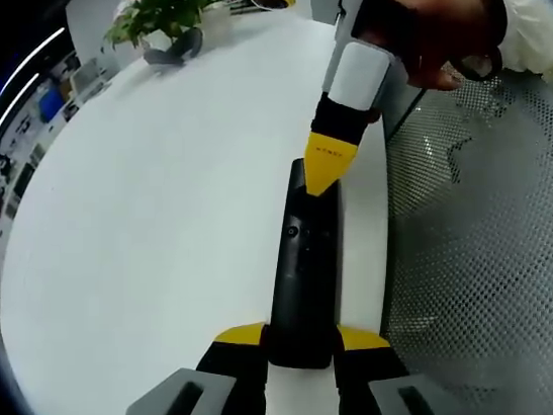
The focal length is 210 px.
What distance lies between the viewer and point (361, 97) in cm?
8.3

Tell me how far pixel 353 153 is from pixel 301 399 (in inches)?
6.07

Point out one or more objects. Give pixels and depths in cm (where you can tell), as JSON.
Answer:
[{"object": "potted plant", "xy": [167, 9]}, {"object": "remote control", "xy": [303, 277], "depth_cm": 12.8}]

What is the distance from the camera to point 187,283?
0.15 m

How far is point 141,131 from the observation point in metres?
0.27

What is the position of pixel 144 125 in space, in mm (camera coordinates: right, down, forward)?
(-219, -134, 281)

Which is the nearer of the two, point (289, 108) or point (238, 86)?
point (289, 108)

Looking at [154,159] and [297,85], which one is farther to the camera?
[297,85]

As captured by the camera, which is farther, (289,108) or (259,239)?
(289,108)

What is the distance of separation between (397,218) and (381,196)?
22 millimetres

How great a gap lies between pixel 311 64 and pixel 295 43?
171 mm

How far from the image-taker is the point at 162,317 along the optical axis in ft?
0.44

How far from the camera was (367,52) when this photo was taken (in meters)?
0.07

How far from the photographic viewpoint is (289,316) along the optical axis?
0.386ft

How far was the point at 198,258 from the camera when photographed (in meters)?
0.15

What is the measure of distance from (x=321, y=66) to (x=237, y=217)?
0.31m

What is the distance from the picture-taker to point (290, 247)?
0.459 feet

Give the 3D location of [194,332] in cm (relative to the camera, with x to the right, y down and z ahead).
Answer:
(-6.1, 8.7, 12.6)
